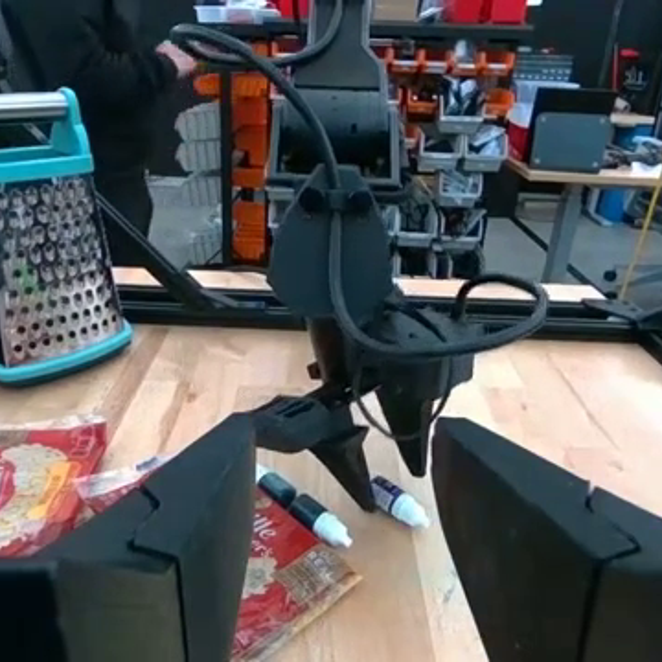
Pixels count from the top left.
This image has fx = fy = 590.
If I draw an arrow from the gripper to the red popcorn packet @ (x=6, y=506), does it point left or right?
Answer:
left
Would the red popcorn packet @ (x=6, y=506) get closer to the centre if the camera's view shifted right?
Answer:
no
